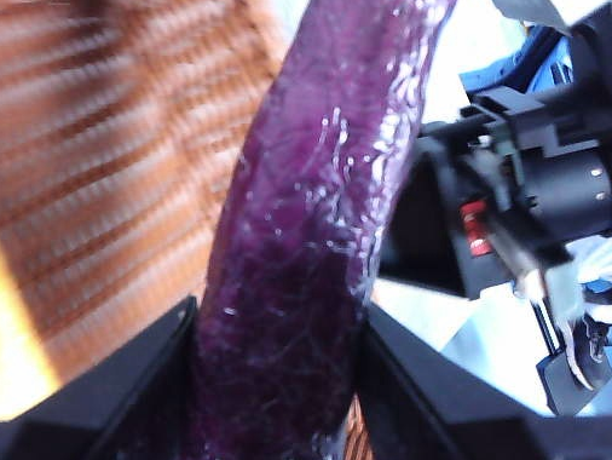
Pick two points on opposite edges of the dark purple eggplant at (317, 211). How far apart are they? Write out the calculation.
Actual size ≈ 2.9 cm
Opposite edges: (230, 190), (385, 228)
Size in pixels = sqrt((385 - 230)^2 + (228 - 190)^2) = 160 px
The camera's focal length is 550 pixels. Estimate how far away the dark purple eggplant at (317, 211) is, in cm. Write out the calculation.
Depth = focal length * actual size / size in pixels = 550 * 2.9 / 160 = 10.0 cm
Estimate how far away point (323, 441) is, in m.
0.102
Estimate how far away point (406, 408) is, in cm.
8.2
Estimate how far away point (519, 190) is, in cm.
21.6
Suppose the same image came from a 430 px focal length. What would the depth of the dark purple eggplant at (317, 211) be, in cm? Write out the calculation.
Depth = focal length * actual size / size in pixels = 430 * 2.9 / 160 = 7.8 cm
